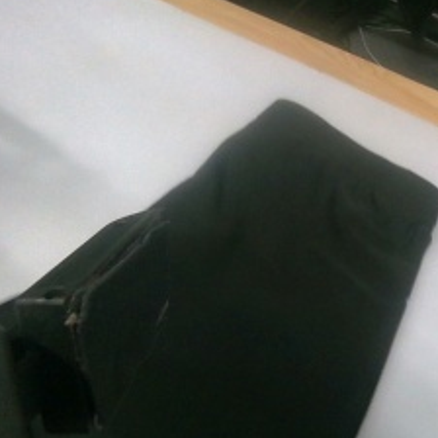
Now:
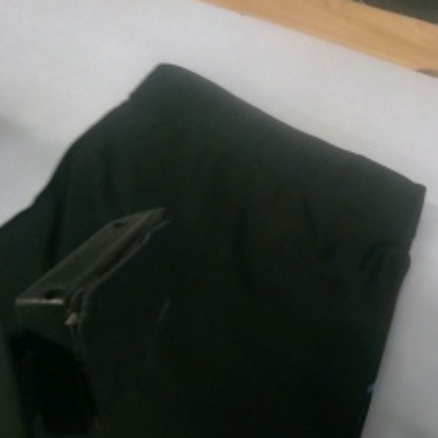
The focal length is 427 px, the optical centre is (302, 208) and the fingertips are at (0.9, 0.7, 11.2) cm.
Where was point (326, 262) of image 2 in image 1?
[385, 230]
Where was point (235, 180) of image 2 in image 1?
[328, 176]
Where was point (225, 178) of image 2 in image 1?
[322, 174]
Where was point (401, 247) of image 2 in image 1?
[428, 226]
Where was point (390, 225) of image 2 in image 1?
[422, 210]
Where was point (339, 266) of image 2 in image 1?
[392, 233]
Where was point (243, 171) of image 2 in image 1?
[334, 171]
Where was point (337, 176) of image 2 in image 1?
[392, 177]
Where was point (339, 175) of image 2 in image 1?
[393, 176]
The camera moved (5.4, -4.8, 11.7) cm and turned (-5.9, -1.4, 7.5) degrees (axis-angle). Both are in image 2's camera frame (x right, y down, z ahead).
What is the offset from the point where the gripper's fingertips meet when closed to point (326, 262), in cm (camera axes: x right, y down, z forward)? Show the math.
Same point in image 1: (385, 230)
Lens distortion: small
Without the rotation = (385, 230) rotated by (5.9, 1.4, -7.5) degrees = (395, 174)
Disparity in y = 174 - 262 = -88 px
Pixels from centre = 174 - 208 = -34 px
Depth = (focal length × move down - pixels from centre × move ahead) / disparity = (427 × (-4.8) - (-34) × 11.7) / (-88) = (-2049.6 - (-397.8)) / (-88) = -1651.8 / (-88) = 18.8 cm
Right of the camera = (x - centre x) × depth / focal length = (326 - 302) × 18.8 / 427 = 1.1 cm
Down from the camera = (y - centre y) × depth / focal length = (262 - 208) × 18.8 / 427 = 2.4 cm
Offset = (right, down, depth) - fingertips = (1.1, 2.4, 18.8) - (0.9, 0.7, 11.2) = (0.2, 1.7, 7.6) cm
Is that point where the fingertips would close? no
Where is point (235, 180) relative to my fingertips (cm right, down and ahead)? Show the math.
Same point in image 1: (328, 176)
Lens distortion: small
Without the rotation = (328, 176) rotated by (5.9, 1.4, -7.5) degrees = (332, 127)
Disparity in x = 332 - 235 = 97 px
Pixels from centre = 332 - 302 = 30 px
Depth = (focal length × move right - pixels from centre × move ahead) / disparity = (427 × 5.4 - 30 × 11.7) / 97 = (2305.8 - 351) / 97 = 1954.8 / 97 = 20.2 cm
Right of the camera = (x - centre x) × depth / focal length = (235 - 302) × 20.2 / 427 = -3.2 cm
Down from the camera = (y - centre y) × depth / focal length = (180 - 208) × 20.2 / 427 = -1.3 cm
Offset = (right, down, depth) - fingertips = (-3.2, -1.3, 20.2) - (0.9, 0.7, 11.2) = (-4.1, -2.0, 9.0) cm
Is that point where the fingertips would close? no
